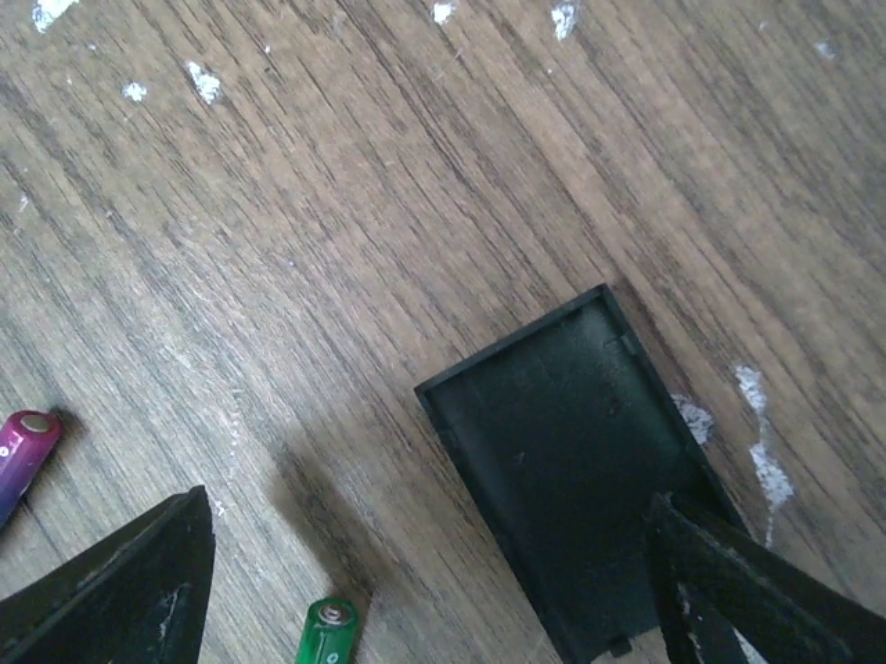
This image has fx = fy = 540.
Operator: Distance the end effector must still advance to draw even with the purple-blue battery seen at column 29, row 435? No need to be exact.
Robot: about 2 centimetres
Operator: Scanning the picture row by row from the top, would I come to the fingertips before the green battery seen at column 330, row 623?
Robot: yes
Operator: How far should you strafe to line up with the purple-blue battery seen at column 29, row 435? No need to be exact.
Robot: left: 9 centimetres
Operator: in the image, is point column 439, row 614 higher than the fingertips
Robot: no
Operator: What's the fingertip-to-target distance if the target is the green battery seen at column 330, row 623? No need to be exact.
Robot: about 3 centimetres
